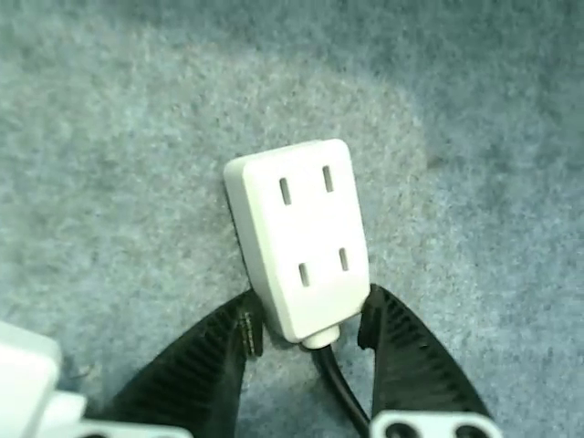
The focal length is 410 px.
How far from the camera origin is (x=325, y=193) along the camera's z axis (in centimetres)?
12.9

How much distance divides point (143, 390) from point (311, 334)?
0.06 meters

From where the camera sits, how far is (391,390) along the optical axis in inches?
3.43

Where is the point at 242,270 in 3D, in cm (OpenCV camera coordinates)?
(-2.1, 1.8, 14.4)

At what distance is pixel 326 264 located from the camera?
131mm

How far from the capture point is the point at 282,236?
12.4 centimetres

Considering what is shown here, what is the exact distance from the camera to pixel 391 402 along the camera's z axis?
8.4cm

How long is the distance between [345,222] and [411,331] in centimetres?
4.1

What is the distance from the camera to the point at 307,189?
12.6cm

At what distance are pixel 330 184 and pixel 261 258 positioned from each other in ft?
0.10

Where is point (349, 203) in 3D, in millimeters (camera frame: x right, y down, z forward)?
(16, -5, 132)

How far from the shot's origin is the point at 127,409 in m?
0.08

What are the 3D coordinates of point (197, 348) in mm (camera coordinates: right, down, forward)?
(-25, 31, 99)

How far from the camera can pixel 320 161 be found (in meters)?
0.13

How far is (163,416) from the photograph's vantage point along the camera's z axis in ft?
0.27

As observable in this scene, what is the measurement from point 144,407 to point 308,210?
69 mm
